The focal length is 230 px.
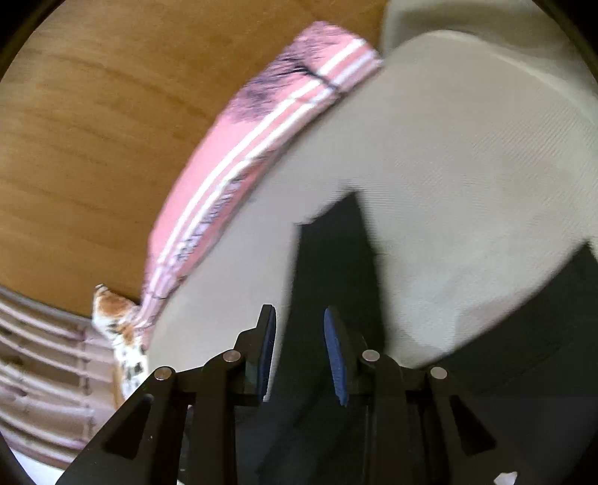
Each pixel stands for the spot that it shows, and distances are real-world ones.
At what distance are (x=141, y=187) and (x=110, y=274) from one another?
444mm

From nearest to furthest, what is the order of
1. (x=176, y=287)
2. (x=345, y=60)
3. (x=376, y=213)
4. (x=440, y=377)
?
(x=440, y=377), (x=376, y=213), (x=345, y=60), (x=176, y=287)

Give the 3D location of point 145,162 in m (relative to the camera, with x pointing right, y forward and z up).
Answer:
(-0.351, 0.421, 0.212)

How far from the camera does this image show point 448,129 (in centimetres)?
13.3

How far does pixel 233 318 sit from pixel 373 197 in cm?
21.0

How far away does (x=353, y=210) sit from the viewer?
184mm

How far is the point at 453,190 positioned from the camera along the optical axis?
125 millimetres

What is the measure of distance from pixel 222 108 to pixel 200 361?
46.6cm

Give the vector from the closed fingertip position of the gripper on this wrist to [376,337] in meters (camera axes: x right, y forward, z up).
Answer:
(0.051, 0.011, -0.019)

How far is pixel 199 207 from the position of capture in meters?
0.35

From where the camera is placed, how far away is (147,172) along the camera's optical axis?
44.4cm

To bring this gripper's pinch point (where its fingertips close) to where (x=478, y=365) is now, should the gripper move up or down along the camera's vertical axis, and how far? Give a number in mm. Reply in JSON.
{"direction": "down", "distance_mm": 25}

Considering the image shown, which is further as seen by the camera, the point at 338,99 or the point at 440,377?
the point at 338,99

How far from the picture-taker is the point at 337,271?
0.590 feet

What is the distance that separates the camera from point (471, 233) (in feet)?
0.36

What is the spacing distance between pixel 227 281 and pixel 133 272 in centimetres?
64.0

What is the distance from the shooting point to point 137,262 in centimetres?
66.4

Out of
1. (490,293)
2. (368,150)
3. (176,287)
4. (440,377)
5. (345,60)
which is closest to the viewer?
(440,377)

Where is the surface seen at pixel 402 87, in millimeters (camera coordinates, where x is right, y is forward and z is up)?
(108, 174, 170)

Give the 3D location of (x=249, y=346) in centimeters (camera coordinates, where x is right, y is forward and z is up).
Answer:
(-1.9, 8.7, -3.7)

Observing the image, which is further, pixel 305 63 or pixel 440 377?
pixel 305 63

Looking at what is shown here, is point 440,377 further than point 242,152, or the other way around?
point 242,152

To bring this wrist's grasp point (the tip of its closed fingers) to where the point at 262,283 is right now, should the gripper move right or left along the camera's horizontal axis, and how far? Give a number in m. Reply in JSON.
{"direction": "left", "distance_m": 0.039}

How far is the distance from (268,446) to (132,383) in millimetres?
920

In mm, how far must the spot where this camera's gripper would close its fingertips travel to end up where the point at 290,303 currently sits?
79

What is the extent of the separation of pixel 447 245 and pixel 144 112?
0.54 meters

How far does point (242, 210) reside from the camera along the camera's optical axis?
32.9 cm
